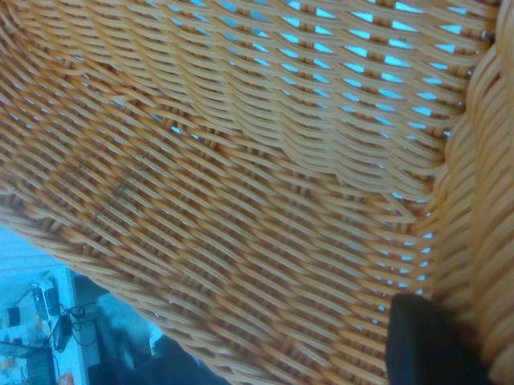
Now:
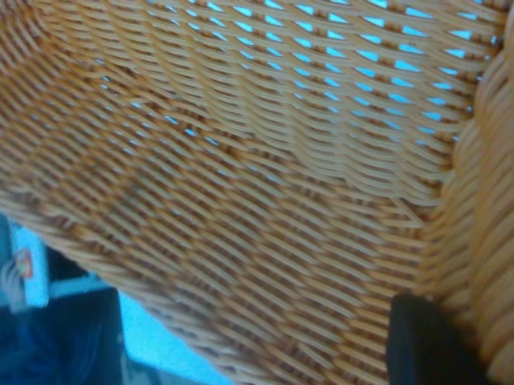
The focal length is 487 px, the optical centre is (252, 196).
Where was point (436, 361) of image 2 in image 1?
on the gripper
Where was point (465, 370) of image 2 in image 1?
on the gripper
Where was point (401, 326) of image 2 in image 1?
on the gripper
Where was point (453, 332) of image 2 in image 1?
on the gripper
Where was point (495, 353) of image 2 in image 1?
on the gripper
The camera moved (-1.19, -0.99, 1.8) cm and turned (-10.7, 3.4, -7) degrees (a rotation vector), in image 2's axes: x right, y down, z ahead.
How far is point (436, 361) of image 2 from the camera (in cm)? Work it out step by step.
Same point in image 1: it moves with the camera, so can't triangulate
Depth by eye ≈ 9.1 cm
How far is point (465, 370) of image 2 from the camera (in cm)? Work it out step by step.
Same point in image 1: it moves with the camera, so can't triangulate
Depth by eye ≈ 8.8 cm
